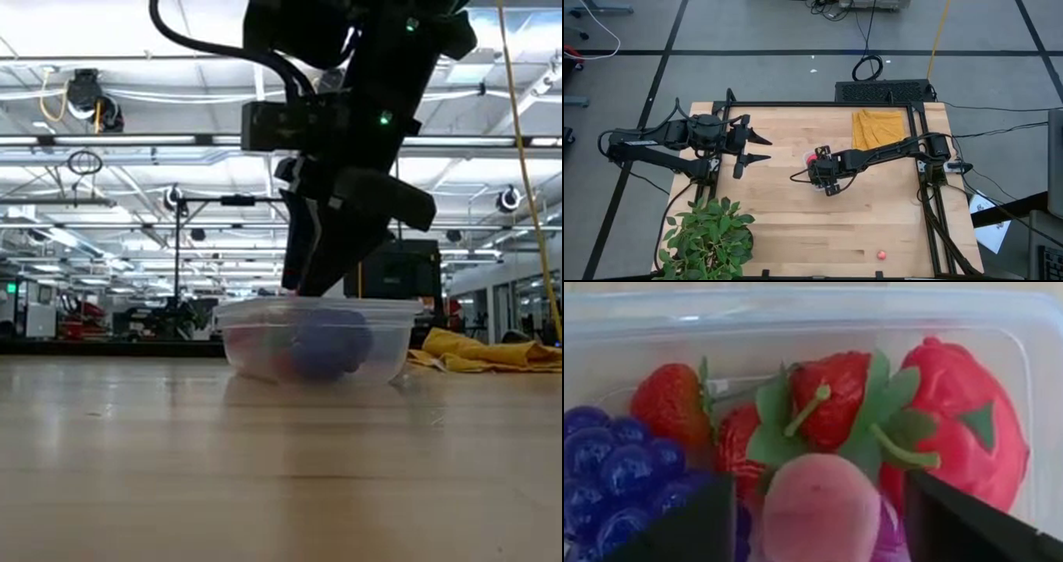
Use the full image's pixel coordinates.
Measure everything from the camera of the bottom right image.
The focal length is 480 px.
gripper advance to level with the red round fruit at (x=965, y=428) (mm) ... 33
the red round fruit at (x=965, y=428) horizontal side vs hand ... right
